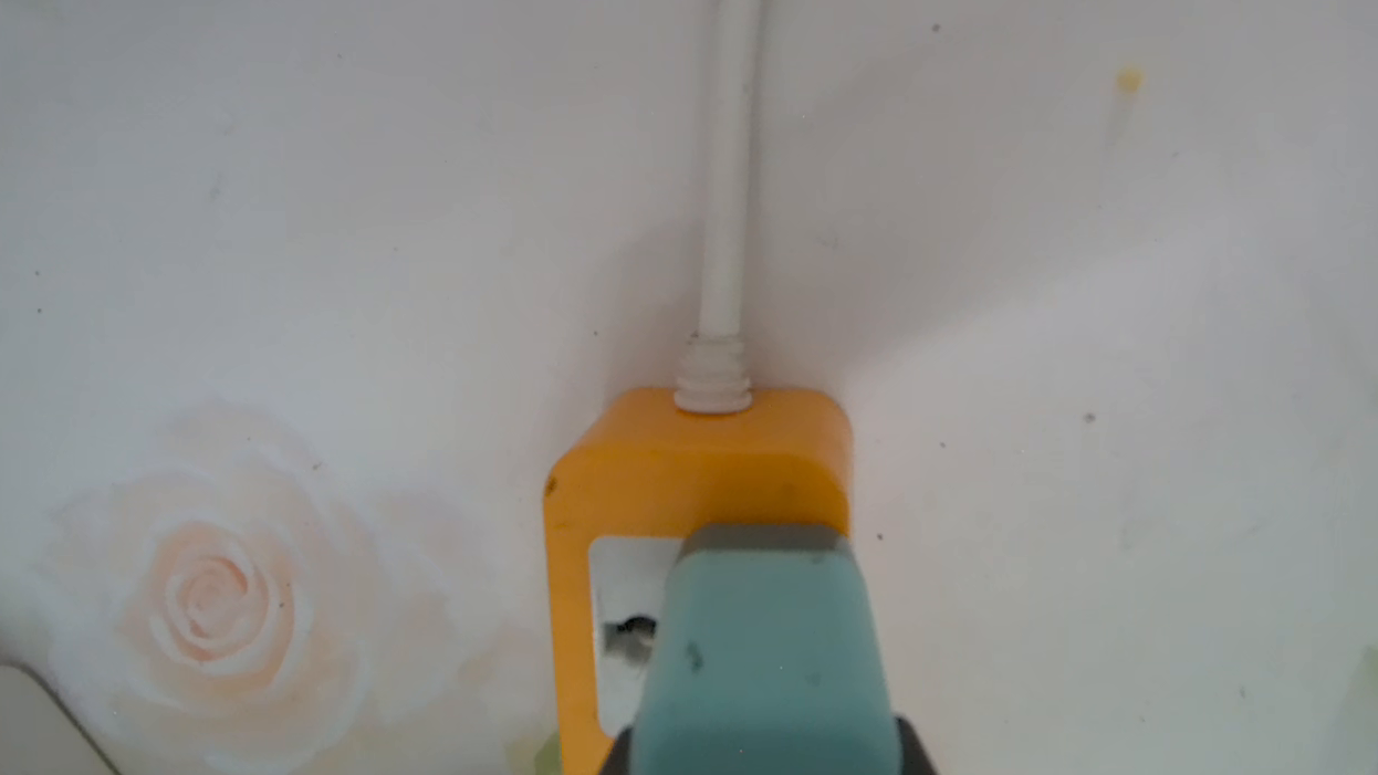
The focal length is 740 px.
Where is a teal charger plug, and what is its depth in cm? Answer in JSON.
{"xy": [762, 762], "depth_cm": 7.3}
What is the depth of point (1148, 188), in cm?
13.1
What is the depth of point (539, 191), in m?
0.143
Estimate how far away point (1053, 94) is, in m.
0.130
